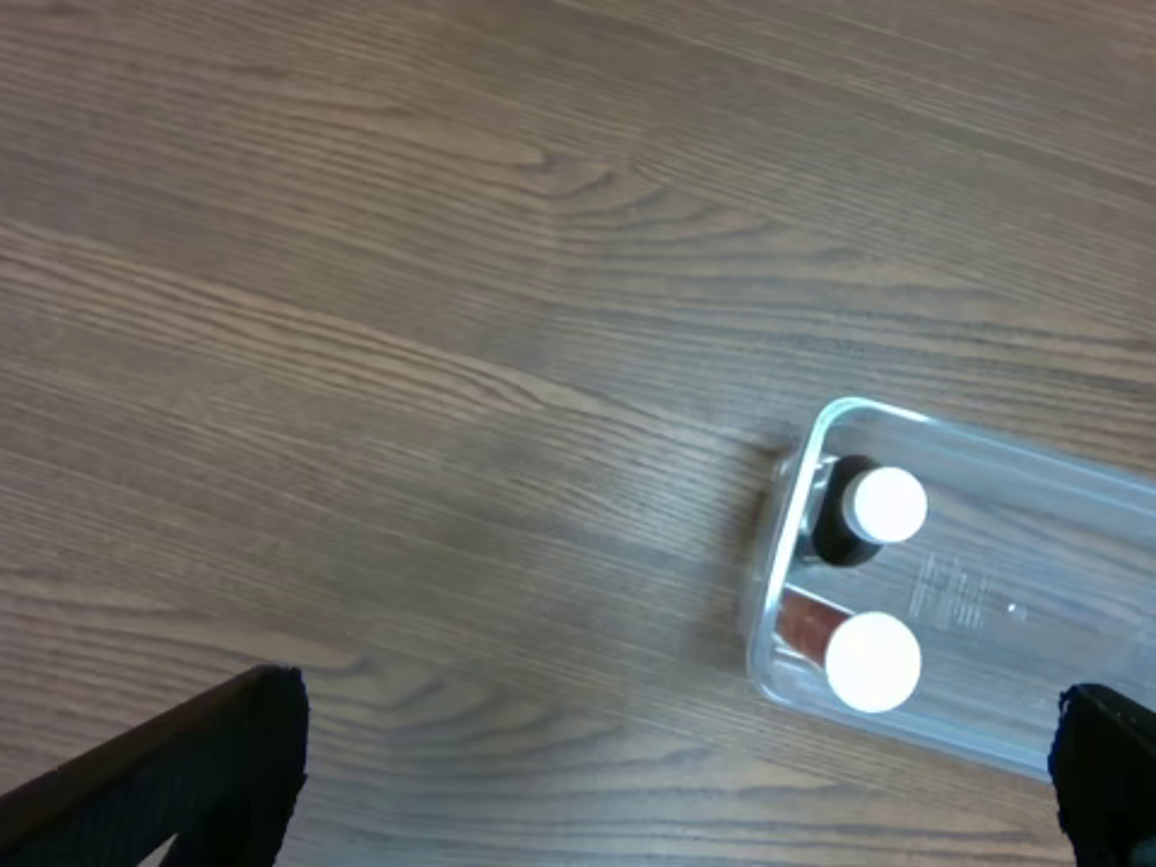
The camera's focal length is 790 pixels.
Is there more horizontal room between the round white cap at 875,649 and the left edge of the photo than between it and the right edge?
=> yes
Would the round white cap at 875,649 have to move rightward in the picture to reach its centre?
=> no
